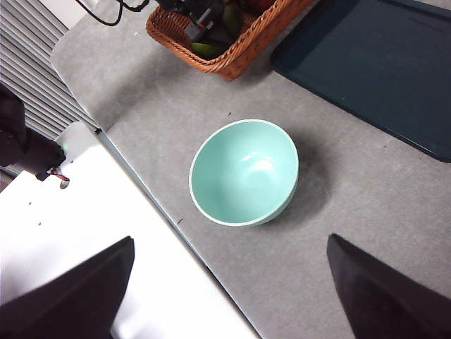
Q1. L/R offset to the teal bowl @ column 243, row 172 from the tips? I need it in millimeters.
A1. 14 mm to the right

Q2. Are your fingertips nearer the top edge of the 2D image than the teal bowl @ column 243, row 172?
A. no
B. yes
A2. A. no

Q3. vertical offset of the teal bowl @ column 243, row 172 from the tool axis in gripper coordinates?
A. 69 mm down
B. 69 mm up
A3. A. 69 mm down

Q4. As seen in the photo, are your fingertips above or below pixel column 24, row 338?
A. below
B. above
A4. B. above

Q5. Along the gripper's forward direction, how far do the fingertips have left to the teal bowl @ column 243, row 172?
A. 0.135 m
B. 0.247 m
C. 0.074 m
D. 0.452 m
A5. B. 0.247 m

